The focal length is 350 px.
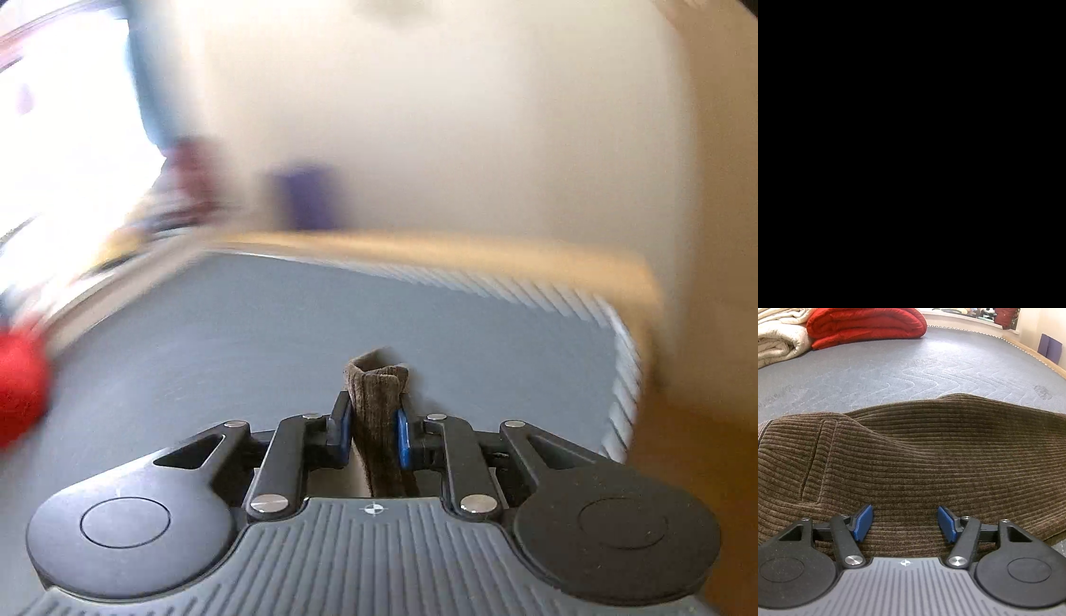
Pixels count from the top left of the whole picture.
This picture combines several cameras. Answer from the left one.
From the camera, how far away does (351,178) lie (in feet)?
3.78

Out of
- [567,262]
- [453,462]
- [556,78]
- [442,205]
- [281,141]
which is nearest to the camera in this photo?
[453,462]

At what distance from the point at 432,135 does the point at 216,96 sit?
1.03 m

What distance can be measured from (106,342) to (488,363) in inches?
47.12

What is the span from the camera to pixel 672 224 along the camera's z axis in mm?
575

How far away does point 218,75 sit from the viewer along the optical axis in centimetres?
117.1

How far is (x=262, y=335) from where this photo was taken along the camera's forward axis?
65.0cm

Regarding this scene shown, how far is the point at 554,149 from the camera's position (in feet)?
2.27

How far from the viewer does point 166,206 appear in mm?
1304

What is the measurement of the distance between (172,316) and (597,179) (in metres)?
1.19

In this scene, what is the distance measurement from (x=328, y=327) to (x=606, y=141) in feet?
2.37

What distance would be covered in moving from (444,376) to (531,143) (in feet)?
2.13

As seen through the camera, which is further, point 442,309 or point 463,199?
point 463,199

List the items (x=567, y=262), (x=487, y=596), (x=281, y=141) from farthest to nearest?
(x=281, y=141) > (x=567, y=262) > (x=487, y=596)

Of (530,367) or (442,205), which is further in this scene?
(442,205)

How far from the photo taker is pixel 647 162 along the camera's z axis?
550 mm

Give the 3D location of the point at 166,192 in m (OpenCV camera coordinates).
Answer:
(-0.966, -0.580, 1.348)

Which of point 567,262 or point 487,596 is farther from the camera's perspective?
point 567,262

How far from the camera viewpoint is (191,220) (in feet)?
4.50

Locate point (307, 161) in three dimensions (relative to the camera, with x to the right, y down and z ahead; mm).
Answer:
(-258, -590, 1223)

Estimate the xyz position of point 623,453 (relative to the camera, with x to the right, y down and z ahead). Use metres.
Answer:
(0.227, 0.123, 0.249)

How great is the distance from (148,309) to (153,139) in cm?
99.4

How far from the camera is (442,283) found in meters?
0.61
